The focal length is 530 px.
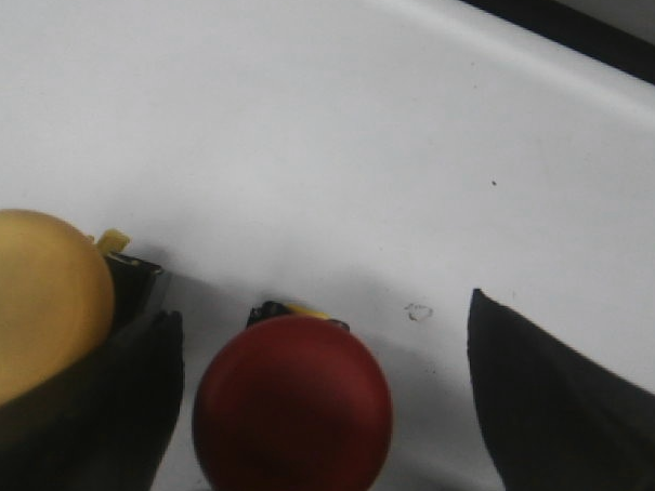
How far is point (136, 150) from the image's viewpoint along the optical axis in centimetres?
18.1

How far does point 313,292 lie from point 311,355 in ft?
0.254

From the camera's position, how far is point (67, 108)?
0.180 meters

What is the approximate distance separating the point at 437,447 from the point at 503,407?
8.5 centimetres

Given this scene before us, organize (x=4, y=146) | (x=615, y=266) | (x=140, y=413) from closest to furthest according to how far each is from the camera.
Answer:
(x=140, y=413) < (x=4, y=146) < (x=615, y=266)

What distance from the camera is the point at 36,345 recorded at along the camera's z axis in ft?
0.326

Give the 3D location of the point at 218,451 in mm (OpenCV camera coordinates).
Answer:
(-20, 38, 100)

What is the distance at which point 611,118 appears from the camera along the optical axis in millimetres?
207

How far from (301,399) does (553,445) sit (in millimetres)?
44

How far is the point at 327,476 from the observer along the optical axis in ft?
0.333

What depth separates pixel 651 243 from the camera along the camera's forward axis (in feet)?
0.660

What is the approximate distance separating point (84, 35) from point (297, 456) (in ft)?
0.531

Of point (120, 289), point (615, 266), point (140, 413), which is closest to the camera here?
point (140, 413)

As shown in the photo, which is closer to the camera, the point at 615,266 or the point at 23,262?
the point at 23,262

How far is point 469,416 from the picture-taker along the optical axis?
183 millimetres

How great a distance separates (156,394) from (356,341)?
1.58 inches

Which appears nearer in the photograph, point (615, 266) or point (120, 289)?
point (120, 289)

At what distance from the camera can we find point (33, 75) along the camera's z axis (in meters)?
0.181

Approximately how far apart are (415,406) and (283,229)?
7.4 centimetres

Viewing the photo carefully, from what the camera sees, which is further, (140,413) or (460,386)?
(460,386)

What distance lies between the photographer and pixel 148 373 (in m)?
0.100

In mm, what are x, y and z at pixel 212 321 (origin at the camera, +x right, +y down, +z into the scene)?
(-38, 25, 177)

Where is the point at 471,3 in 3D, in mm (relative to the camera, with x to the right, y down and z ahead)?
(57, -95, 206)
